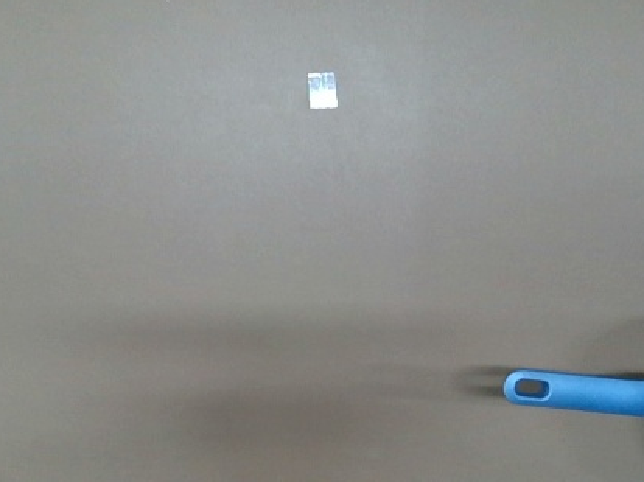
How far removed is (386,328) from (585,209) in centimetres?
21.3

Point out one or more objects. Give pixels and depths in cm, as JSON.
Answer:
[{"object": "small pale tag", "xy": [322, 90], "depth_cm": 55.3}]

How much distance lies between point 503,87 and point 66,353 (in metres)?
0.48

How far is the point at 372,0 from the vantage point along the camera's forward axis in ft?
1.80

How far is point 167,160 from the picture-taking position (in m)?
0.55

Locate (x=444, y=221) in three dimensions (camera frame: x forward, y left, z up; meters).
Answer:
(0.567, -0.112, 0.017)

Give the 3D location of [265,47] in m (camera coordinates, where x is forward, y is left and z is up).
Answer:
(0.548, 0.051, 0.171)

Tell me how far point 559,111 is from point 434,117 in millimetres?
112

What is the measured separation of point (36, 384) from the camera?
56.3 cm

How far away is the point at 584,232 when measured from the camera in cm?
57.4

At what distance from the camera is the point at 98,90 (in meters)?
0.55

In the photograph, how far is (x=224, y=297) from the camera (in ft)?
1.85

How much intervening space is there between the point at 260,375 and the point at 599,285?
33.1 cm

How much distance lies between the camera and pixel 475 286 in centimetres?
57.3

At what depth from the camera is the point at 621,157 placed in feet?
1.87
